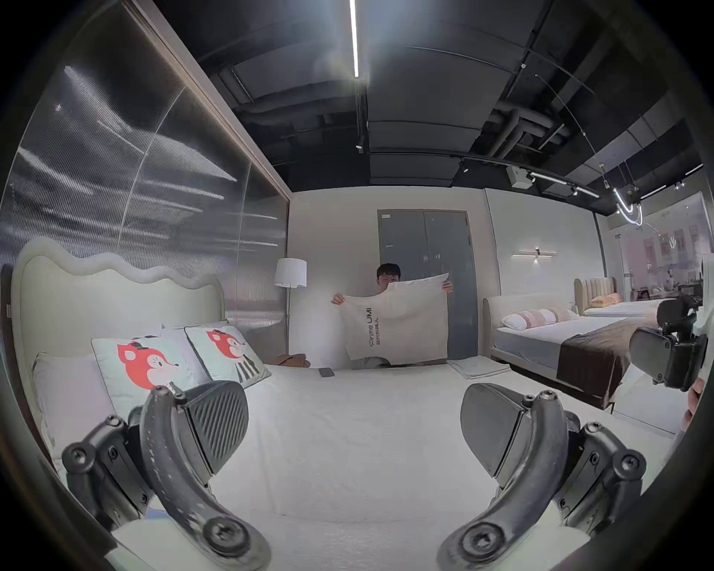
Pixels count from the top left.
<question>Does the point at (505, 359) lie farther from the camera than the point at (234, 239)? True or false?</question>
<answer>True</answer>
<question>How far is the point at (505, 359) to the point at (337, 116)? Answer in m. Digits only.</question>
<answer>4.18</answer>
<question>I'd like the distance from the camera to the point at (448, 449). Answer in m. Digits only.</question>
<answer>0.44</answer>
<question>Please tell me the depth of the point at (521, 313) as seen from the camera. Answer in m. Digits only.</question>
<answer>2.35</answer>
<question>Estimate how far the point at (234, 239) lies from the point at (225, 242) in the physical scene. Answer in m. Digits only.</question>
<answer>0.15</answer>
<question>The point at (245, 207) closer than 1.4 m to the lens? True or false?</question>
<answer>False</answer>
<question>Tell me which of the point at (337, 116) and the point at (225, 242) is more distant from the lens.</question>
<answer>point at (337, 116)</answer>
